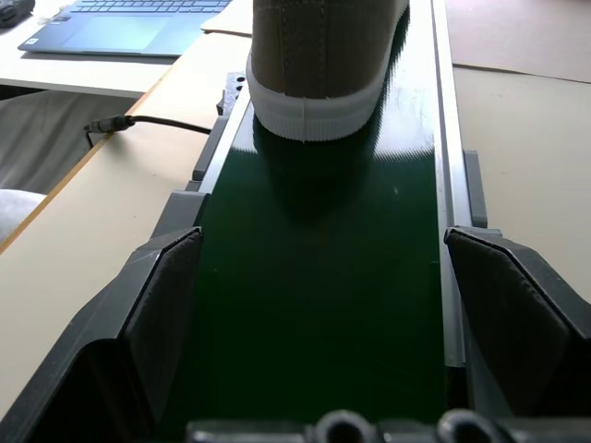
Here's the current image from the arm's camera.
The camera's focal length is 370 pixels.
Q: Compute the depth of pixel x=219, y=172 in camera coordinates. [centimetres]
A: 14.3
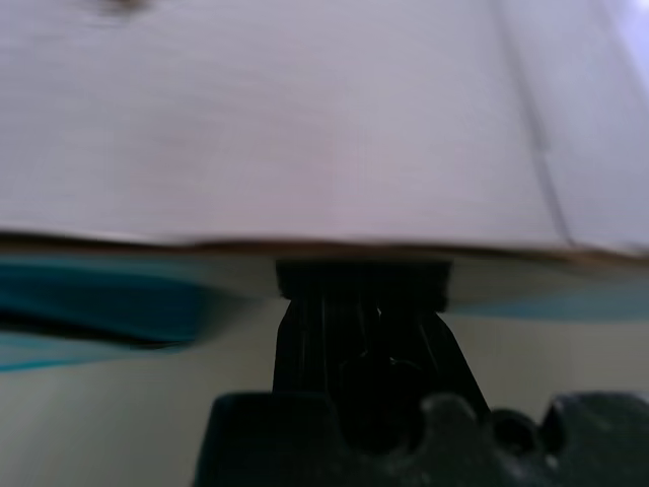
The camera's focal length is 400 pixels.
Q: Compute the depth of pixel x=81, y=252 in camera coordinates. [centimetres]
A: 8.4
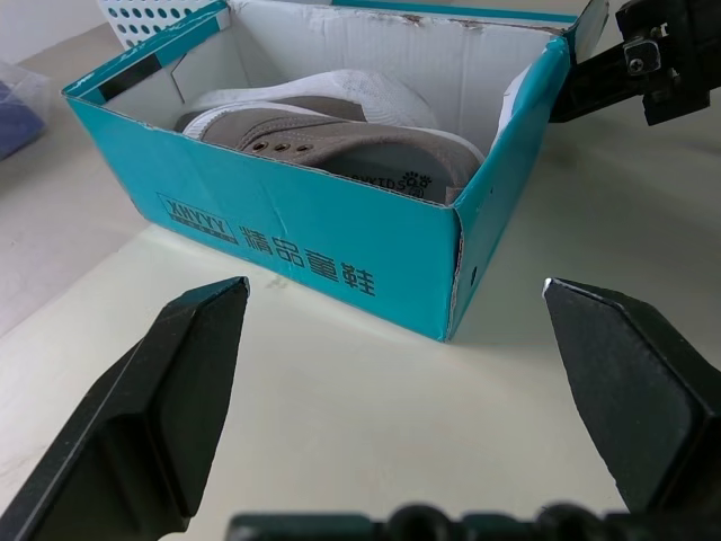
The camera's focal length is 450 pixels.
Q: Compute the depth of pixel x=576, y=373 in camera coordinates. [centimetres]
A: 8.9
